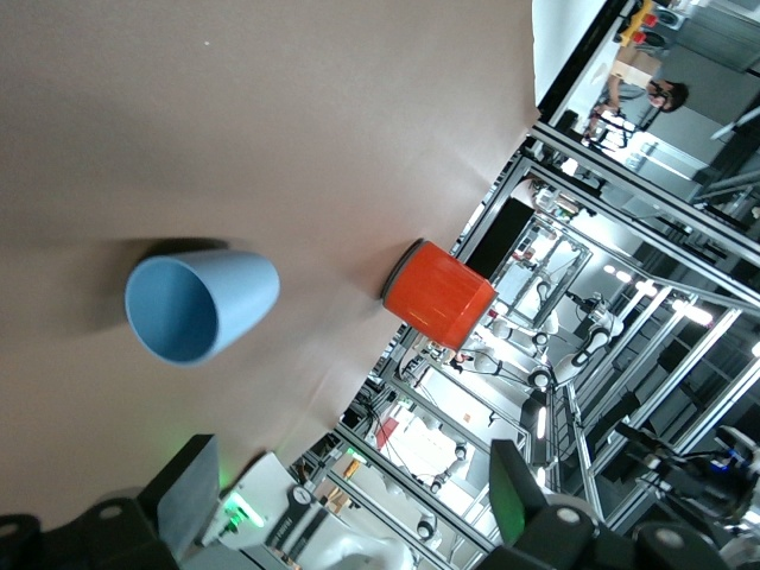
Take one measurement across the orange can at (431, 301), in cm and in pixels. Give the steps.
Physical size ≈ 17.0 cm
Opposite edges: (414, 327), (460, 261)
Apparent size = √((460 - 414)² + (327 - 261)²) = 80 px
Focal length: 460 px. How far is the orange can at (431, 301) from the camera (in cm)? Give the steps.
Depth = focal length · physical size / apparent size = 460 · 17.0 / 80 = 97.8 cm
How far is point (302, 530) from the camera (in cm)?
92.0
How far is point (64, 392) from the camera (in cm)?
33.0
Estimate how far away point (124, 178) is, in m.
0.266
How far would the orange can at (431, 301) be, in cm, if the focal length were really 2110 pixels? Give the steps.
Depth = focal length · physical size / apparent size = 2110 · 17.0 / 80 = 448.4 cm
